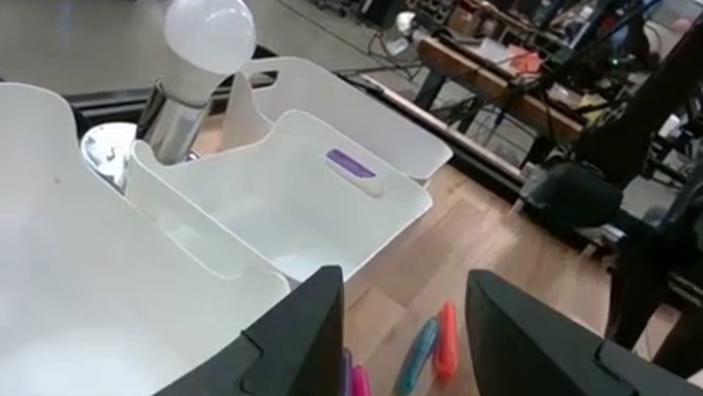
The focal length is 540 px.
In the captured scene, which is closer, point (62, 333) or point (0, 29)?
point (62, 333)

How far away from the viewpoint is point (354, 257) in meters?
0.43

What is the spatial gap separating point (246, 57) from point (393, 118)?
0.23 meters

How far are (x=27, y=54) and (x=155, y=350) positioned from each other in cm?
239.5

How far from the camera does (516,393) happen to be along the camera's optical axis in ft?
0.26

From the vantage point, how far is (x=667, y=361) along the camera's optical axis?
284 mm

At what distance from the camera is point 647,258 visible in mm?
274

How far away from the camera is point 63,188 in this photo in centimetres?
30.9

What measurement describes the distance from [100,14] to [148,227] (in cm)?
312.7

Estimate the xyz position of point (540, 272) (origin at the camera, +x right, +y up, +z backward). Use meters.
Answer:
(0.211, -0.082, -0.590)

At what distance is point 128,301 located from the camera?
0.30 meters

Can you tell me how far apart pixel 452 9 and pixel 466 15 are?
11.5 centimetres

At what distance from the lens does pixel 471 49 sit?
5.468 ft

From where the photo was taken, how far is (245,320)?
0.858 ft

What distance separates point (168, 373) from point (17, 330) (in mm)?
74

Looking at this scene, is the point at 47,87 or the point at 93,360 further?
the point at 47,87

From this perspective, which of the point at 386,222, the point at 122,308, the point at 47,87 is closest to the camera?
the point at 122,308

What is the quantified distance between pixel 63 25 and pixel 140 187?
109.65 inches

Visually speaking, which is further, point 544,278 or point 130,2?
point 130,2

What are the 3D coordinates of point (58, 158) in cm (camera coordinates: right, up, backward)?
(-16.4, 2.2, -30.6)

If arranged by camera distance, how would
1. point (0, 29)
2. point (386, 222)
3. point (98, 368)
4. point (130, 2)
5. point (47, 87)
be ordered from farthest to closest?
point (130, 2)
point (0, 29)
point (47, 87)
point (386, 222)
point (98, 368)

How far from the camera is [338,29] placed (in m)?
3.88

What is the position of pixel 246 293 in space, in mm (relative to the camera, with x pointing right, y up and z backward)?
(-50, -46, -258)
